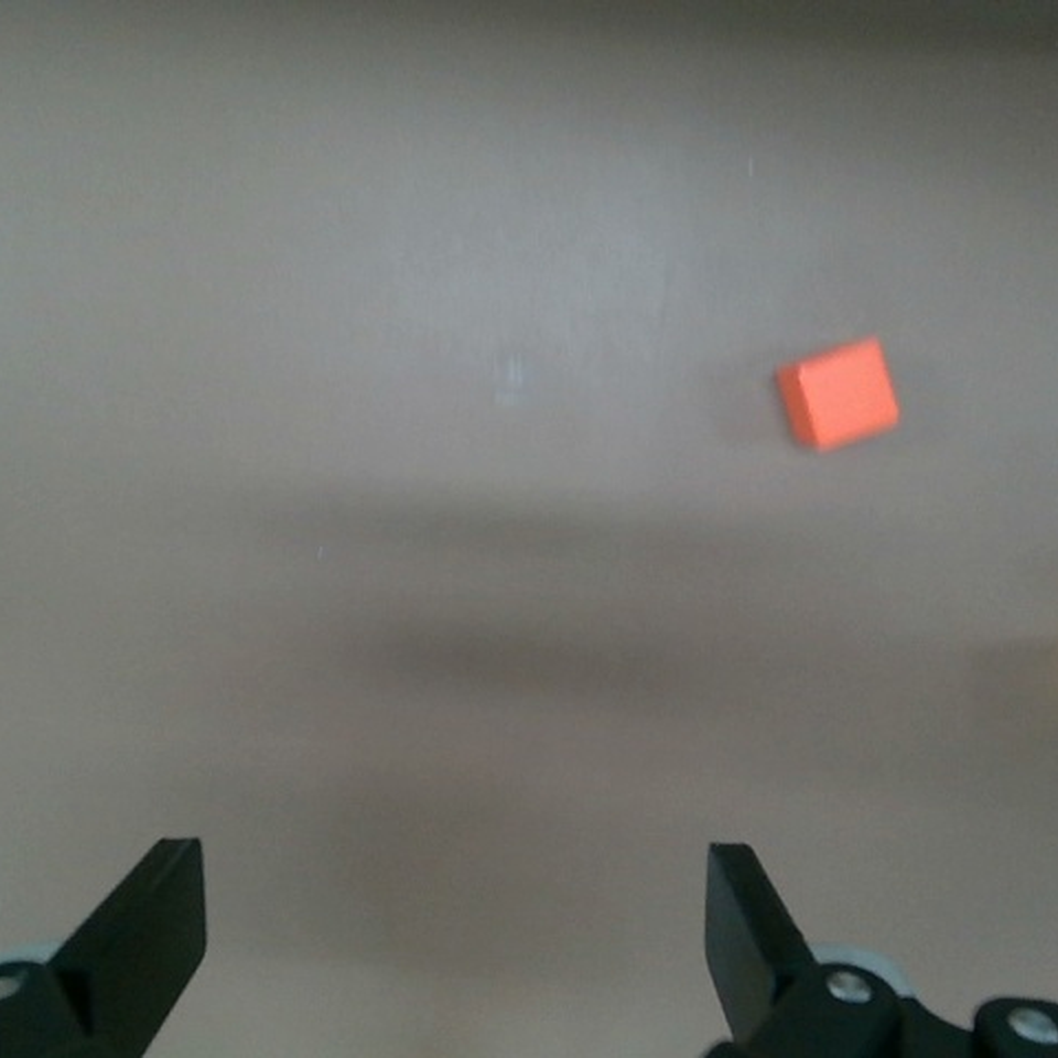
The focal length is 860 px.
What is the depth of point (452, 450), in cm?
56.2
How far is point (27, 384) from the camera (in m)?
0.566
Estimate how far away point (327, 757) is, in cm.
60.5
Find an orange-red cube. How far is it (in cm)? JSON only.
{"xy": [840, 397], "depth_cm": 49.9}
